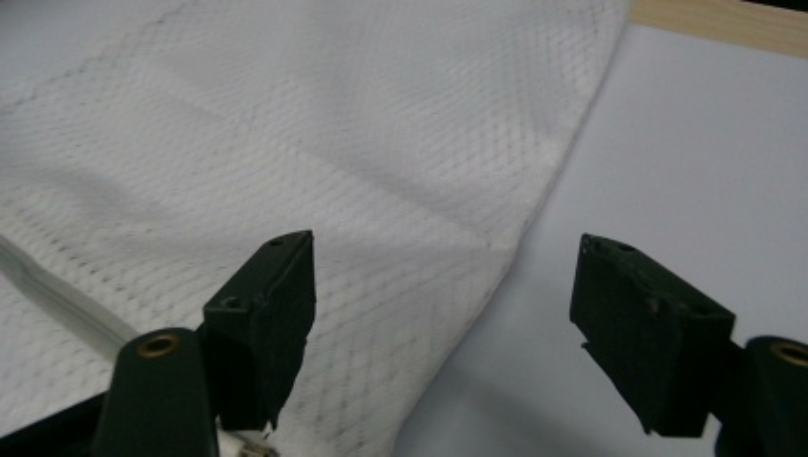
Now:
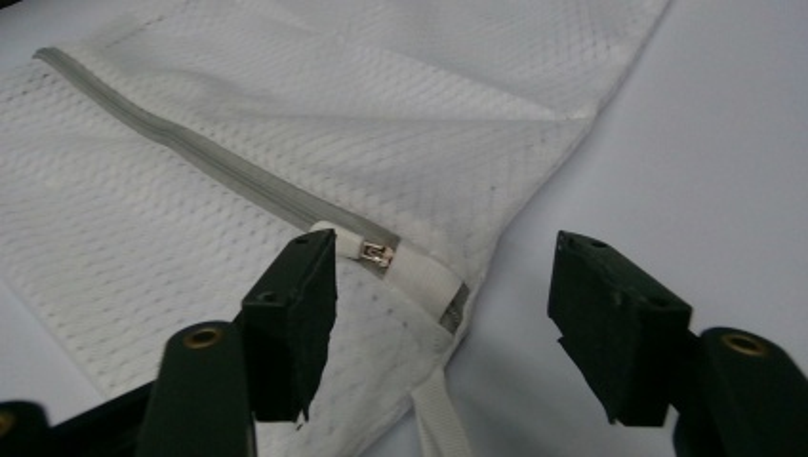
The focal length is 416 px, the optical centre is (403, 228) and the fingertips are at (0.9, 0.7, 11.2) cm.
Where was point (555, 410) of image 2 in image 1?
out of view
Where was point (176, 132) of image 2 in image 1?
[35, 274]
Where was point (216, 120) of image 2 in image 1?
[84, 260]
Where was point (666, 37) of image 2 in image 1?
[598, 127]
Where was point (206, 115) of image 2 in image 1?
[75, 249]
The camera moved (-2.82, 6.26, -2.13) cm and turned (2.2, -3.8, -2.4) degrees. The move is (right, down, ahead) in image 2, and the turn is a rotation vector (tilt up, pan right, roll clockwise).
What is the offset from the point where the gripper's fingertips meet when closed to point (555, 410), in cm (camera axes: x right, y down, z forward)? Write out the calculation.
Same point in image 1: out of view, so can't triangulate
Estimated depth ≈ 12.1 cm
Right of the camera = (x - centre x) * depth / focal length = (555 - 403) * 12.1 / 416 = 4.4 cm
Down from the camera = (y - centre y) * depth / focal length = (410 - 228) * 12.1 / 416 = 5.3 cm
From the fingertips = (right, down, depth) - fingertips = (4.4, 5.3, 12.1) - (0.9, 0.7, 11.2) = (3.5, 4.6, 0.9) cm
Between the fingers? no
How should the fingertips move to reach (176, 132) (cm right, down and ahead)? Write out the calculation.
Same point in image 1: (35, 274)
Lens distortion: small
With the camera's turn undone = (35, 274) rotated by (-2.2, 3.8, 2.4) degrees = (78, 273)
Shift in y = 273 - 132 = 141 px
Pixels from centre = 273 - 228 = 45 px
Depth = (focal length * move down - pixels from centre * move ahead) / shift = (416 * 6.26 - 45 * (-2.13)) / 141 = (2604.16 - (-95.85)) / 141 = 2700.01 / 141 = 19.1 cm
Right of the camera = (x - centre x) * depth / focal length = (176 - 403) * 19.1 / 416 = -10.4 cm
Down from the camera = (y - centre y) * depth / focal length = (132 - 228) * 19.1 / 416 = -4.4 cm
From the fingertips = (right, down, depth) - fingertips = (-10.4, -4.4, 19.1) - (0.9, 0.7, 11.2) = (-11.3, -5.1, 7.9) cm
Between the fingers? no
